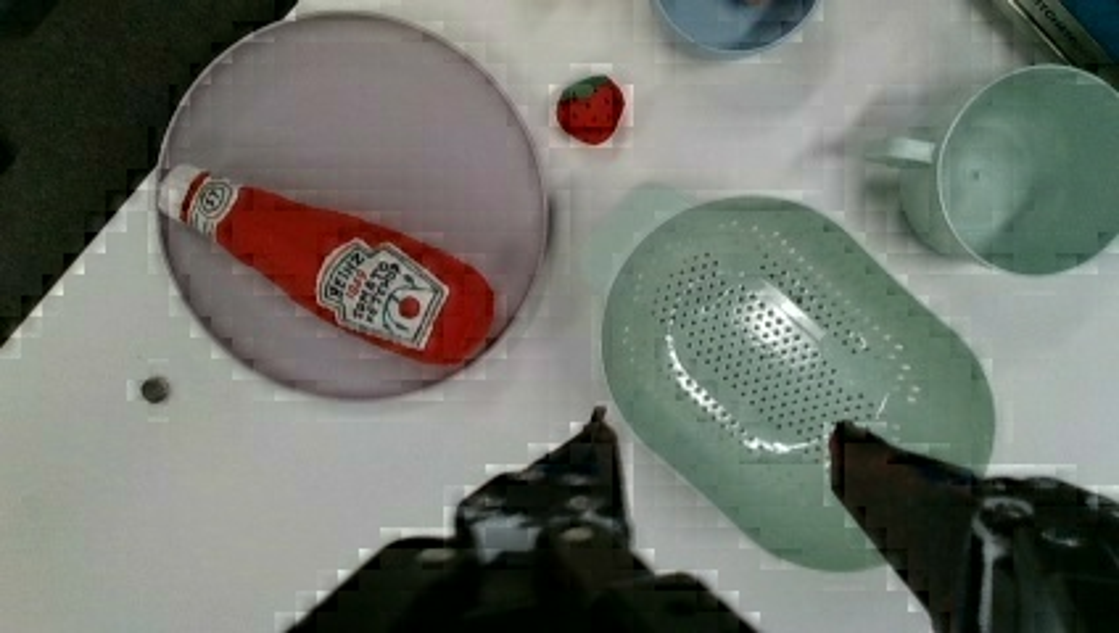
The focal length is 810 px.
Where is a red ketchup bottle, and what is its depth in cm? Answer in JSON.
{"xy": [378, 283], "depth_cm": 48.1}
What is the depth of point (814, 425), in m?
0.520
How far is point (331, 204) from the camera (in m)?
0.549
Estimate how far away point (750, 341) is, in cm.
52.0
